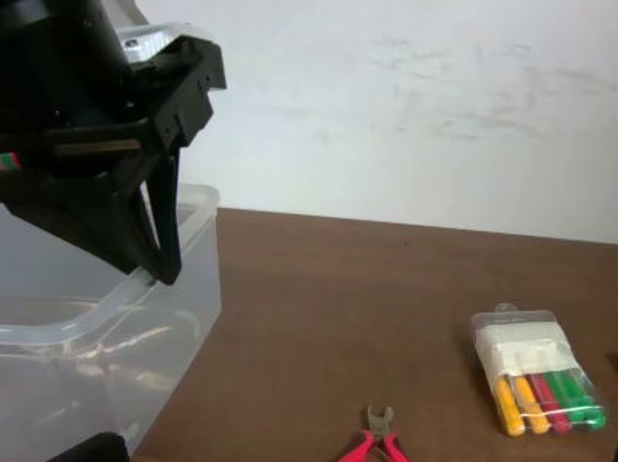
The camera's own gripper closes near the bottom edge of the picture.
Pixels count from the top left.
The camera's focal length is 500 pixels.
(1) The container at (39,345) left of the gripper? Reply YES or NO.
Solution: YES
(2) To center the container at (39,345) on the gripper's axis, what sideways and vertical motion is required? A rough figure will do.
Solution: 14 cm to the left, 5 cm down
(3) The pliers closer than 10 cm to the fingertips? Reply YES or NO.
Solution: NO
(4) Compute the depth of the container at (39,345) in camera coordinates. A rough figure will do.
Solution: 22 cm
